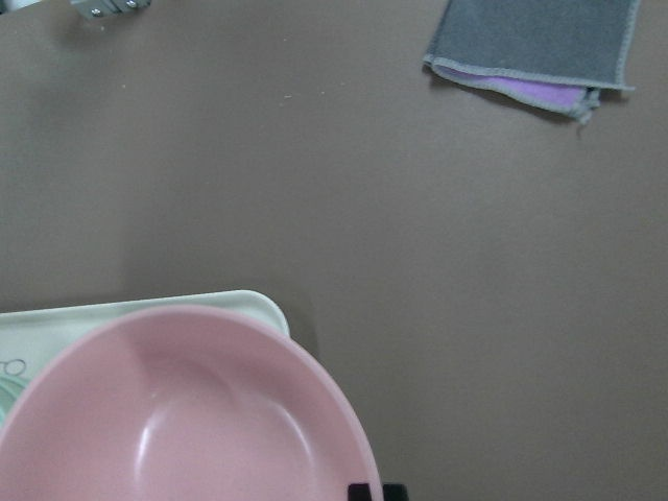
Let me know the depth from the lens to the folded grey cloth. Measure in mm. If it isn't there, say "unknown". 339 millimetres
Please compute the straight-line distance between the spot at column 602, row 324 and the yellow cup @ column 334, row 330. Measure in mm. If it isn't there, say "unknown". unknown
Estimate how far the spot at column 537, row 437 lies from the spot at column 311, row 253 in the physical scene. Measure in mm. 190 millimetres
